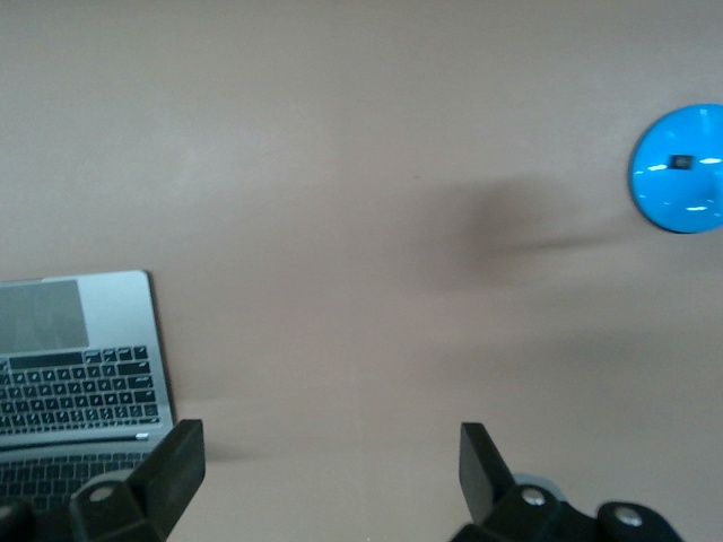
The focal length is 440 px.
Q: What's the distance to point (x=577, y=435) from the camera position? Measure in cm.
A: Close to 54.0 centimeters.
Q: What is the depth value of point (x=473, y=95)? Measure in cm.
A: Point (x=473, y=95) sits about 48.7 centimeters away.
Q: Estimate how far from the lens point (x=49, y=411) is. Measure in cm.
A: Its depth is about 54.3 centimeters.
